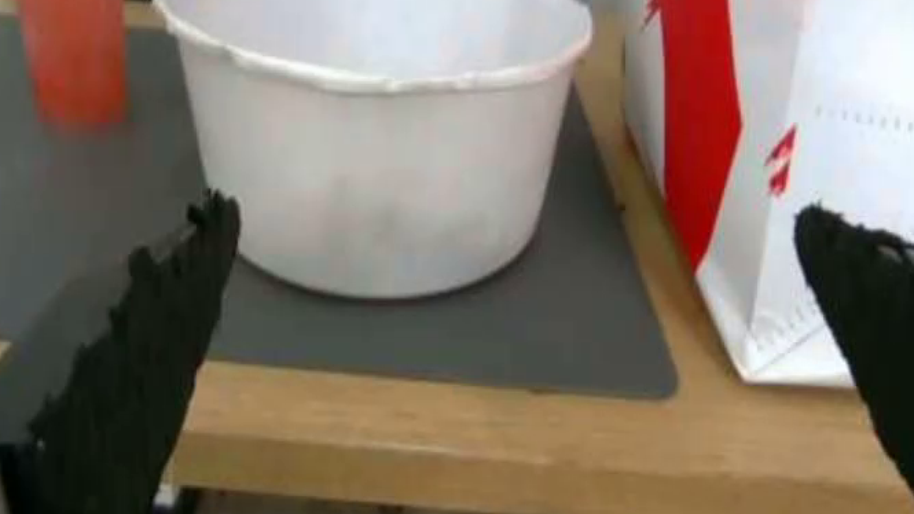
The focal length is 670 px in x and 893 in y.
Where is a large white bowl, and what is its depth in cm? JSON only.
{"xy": [435, 150], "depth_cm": 27.5}
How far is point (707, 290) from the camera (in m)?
0.299
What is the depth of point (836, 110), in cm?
24.7
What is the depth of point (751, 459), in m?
0.262
